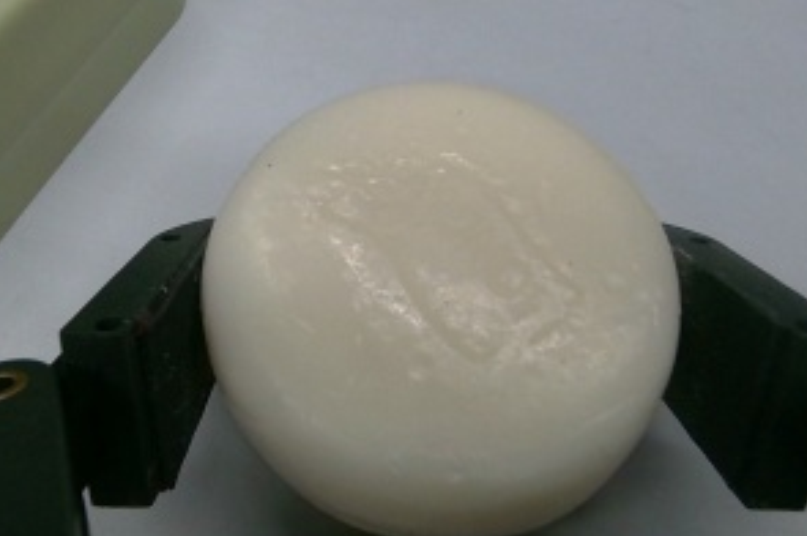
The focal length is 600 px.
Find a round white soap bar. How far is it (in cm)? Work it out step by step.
Pixel: (439, 288)
Endpoints: (206, 313), (677, 313)
Size in the image = 677 − 206 = 471 px
Actual size ≈ 5.6 cm
Distance from the camera = focal length × actual size / size in the image = 600 × 5.6 / 471 = 7.1 cm
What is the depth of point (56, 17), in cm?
11.6
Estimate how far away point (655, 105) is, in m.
0.143
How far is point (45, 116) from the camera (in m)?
0.120
